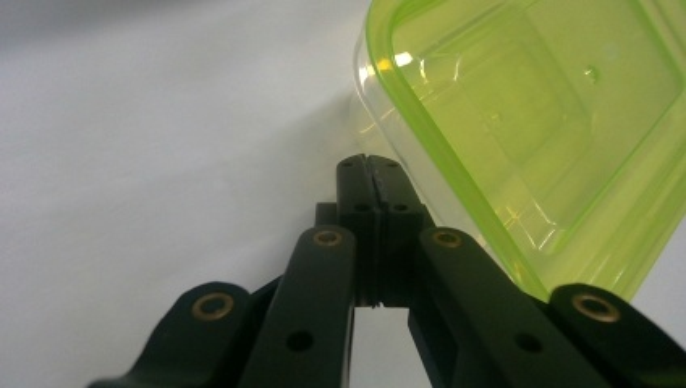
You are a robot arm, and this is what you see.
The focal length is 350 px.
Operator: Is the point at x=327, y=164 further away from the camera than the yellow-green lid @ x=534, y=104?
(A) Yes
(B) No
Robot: (B) No
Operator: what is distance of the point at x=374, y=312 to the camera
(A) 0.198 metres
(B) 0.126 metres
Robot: (B) 0.126 metres
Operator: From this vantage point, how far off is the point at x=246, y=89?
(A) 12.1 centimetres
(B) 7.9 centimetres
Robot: (A) 12.1 centimetres
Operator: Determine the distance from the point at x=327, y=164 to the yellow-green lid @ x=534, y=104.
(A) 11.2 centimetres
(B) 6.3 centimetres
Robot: (A) 11.2 centimetres
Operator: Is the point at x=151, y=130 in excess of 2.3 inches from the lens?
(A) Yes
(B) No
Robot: (A) Yes
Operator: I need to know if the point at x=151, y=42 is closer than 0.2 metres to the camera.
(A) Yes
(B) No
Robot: (A) Yes
